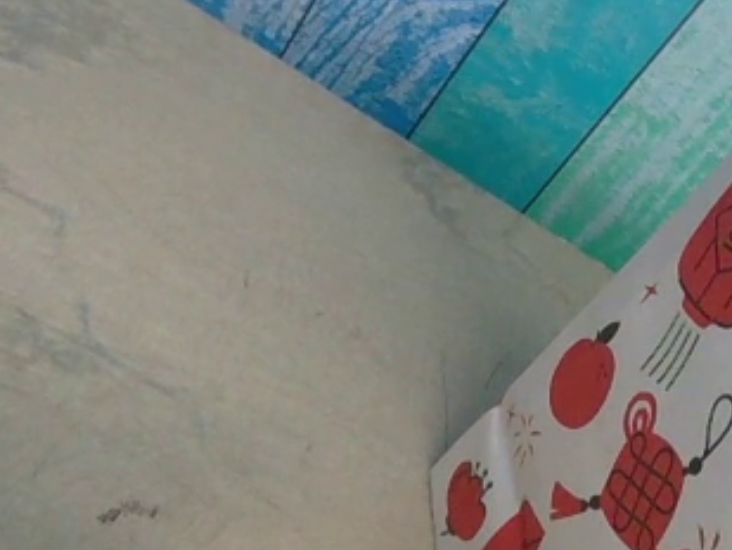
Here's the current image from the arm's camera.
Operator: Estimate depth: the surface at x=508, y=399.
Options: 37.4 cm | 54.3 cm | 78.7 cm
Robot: 37.4 cm
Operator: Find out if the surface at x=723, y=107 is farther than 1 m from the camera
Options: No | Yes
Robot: No
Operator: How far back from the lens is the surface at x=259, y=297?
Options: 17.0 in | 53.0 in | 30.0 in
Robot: 17.0 in
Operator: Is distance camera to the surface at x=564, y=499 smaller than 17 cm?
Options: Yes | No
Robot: No
